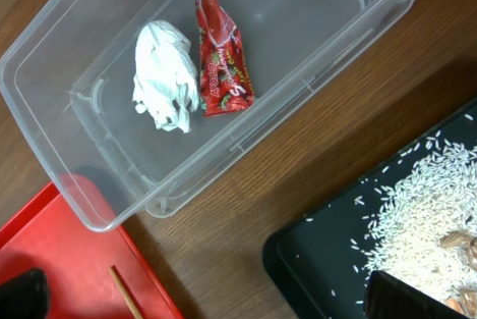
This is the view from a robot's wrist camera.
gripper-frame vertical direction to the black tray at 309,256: down
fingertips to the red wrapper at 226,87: 230 millimeters
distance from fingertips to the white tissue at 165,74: 256 millimeters
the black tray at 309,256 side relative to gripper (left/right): right
